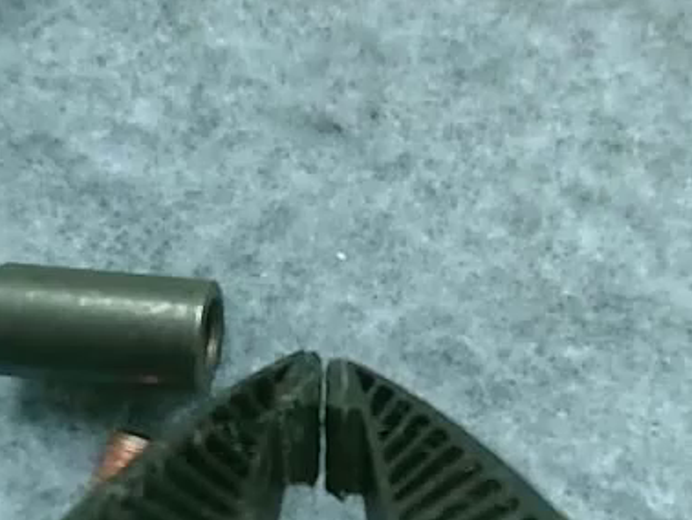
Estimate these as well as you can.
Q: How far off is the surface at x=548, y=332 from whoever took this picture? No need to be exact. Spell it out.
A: Fourteen centimetres.
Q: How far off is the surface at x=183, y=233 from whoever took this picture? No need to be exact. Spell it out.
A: Fourteen centimetres.
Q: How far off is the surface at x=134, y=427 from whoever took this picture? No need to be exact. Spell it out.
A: Fourteen centimetres.
